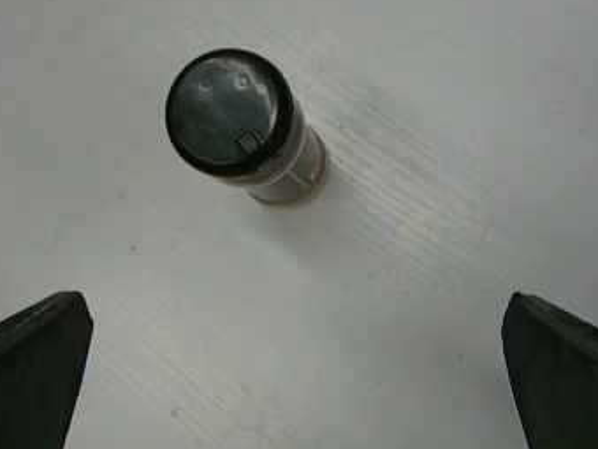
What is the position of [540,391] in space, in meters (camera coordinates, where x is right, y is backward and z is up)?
(0.044, -0.126, -0.030)

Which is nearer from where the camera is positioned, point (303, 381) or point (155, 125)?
point (303, 381)

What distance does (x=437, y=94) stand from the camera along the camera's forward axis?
30.6 centimetres

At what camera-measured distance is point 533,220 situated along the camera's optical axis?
0.966 ft

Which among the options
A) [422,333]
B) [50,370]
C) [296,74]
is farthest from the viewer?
[296,74]

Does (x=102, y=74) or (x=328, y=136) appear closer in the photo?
(x=328, y=136)

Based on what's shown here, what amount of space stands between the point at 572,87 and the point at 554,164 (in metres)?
0.035

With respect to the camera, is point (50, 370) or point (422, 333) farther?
point (422, 333)

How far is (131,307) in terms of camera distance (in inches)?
12.55

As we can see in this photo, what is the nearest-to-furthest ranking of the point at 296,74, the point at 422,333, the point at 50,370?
the point at 50,370 → the point at 422,333 → the point at 296,74

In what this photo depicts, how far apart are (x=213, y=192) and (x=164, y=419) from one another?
104 millimetres

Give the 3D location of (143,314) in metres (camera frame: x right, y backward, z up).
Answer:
(-0.071, -0.318, -0.041)

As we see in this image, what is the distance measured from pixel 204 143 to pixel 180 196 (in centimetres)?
11.2

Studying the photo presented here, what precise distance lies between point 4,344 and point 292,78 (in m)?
0.229

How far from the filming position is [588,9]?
0.300m

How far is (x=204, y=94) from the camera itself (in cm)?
21.3

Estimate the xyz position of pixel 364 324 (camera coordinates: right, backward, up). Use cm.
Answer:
(2.8, -30.1, -4.3)

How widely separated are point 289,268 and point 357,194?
0.045 metres

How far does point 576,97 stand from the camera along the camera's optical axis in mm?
297

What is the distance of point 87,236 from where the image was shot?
32.6 cm

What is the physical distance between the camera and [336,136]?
12.26 inches

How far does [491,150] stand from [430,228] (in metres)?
0.043

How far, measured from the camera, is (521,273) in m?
0.293
